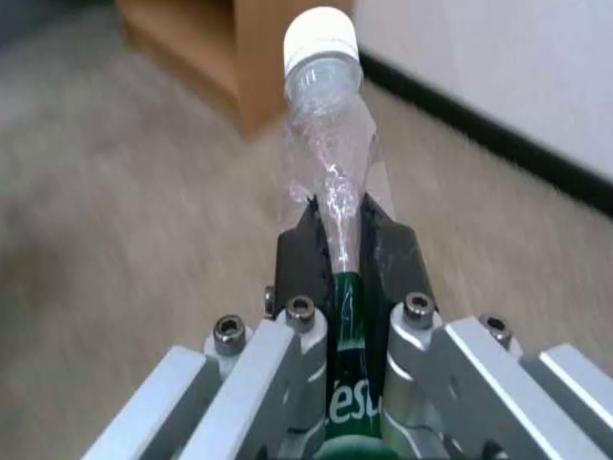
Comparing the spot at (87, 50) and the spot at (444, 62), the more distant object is the spot at (87, 50).
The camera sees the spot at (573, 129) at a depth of 61 cm.
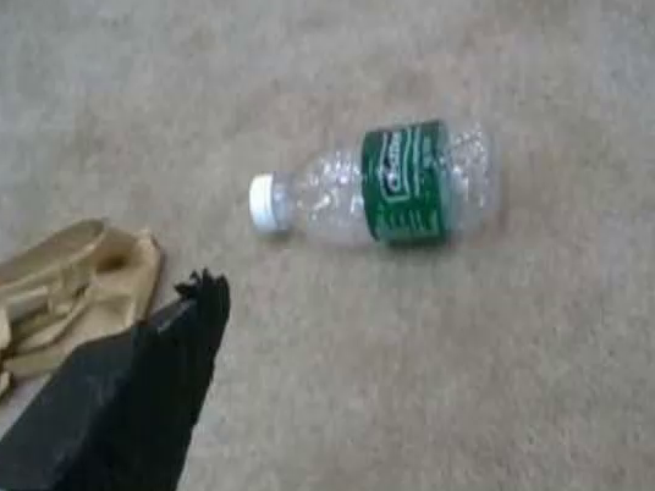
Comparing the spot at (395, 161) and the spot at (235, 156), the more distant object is the spot at (235, 156).
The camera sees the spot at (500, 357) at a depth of 37 cm.
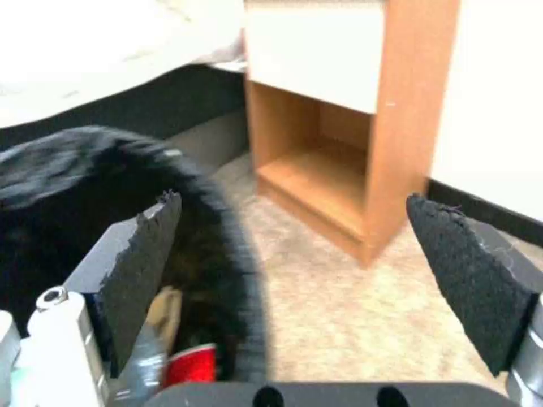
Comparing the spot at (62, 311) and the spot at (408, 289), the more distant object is the spot at (408, 289).
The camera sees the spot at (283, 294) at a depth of 62 cm.
